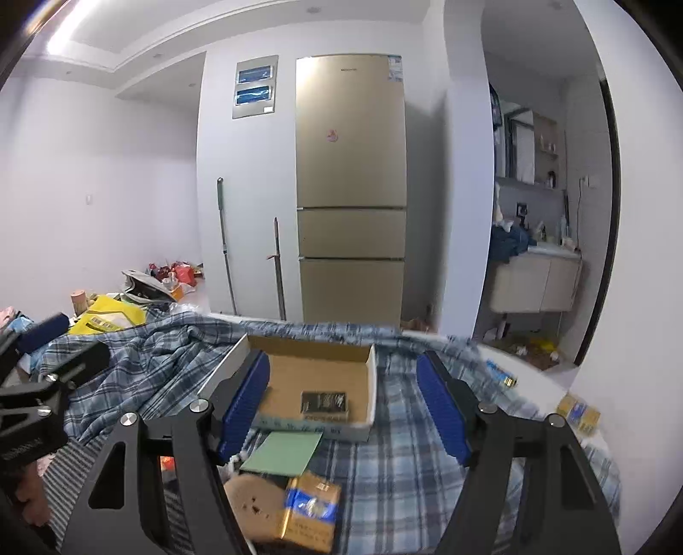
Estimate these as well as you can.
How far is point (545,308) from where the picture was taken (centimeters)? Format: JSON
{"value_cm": 134.2}
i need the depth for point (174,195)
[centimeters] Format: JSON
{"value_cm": 281.7}
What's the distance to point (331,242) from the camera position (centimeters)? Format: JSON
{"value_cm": 125.4}
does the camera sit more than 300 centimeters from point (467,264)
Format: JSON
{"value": false}
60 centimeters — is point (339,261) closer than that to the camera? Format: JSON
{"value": false}
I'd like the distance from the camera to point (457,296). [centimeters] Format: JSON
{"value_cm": 136.2}
